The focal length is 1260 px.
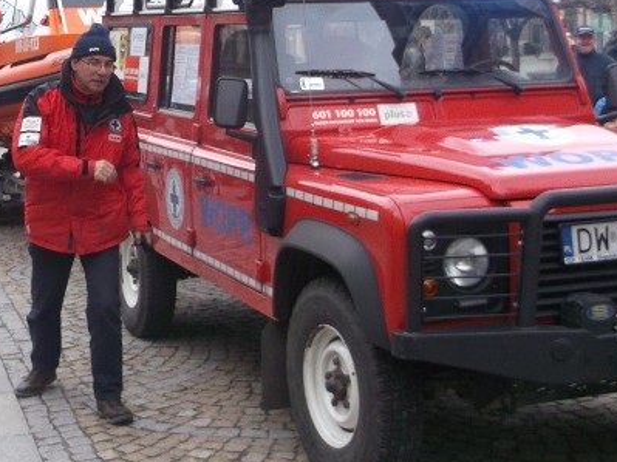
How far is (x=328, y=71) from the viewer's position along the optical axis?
19.4 ft

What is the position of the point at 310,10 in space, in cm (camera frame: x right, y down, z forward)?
(1, -106, 602)

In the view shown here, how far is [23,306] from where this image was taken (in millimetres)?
9077

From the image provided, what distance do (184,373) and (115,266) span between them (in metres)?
1.14

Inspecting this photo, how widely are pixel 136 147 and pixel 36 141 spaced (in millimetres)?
516

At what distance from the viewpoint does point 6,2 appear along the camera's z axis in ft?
45.1

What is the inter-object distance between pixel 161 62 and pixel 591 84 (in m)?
5.18

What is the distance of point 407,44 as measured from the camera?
6092 mm

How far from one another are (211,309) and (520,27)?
3.53m

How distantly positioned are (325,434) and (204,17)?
2483 millimetres

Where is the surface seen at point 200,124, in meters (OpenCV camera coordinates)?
(-0.58, -0.57, 6.75)

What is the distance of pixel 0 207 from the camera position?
14068 millimetres

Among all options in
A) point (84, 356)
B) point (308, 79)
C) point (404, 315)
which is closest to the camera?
point (404, 315)

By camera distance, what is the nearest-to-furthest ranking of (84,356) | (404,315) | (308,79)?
1. (404,315)
2. (308,79)
3. (84,356)

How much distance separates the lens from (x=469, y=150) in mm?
5131

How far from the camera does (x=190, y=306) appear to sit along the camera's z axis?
909cm

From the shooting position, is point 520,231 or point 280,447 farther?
point 280,447

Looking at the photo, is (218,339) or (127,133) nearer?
(127,133)

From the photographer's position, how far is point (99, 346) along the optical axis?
6308 mm

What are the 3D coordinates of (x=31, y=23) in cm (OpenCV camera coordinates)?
(-297, -221, 1329)

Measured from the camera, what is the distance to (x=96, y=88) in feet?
20.1

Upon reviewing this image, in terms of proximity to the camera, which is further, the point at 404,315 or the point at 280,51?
the point at 280,51

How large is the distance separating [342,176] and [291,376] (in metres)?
0.91
